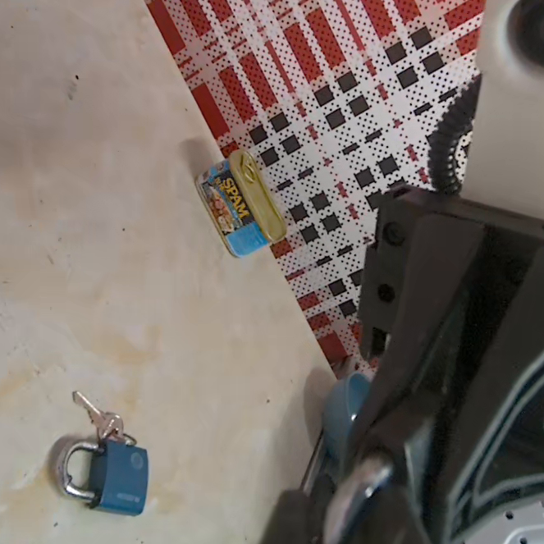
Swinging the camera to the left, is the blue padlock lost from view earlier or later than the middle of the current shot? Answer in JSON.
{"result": "later"}

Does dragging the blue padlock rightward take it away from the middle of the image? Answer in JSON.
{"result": "no"}

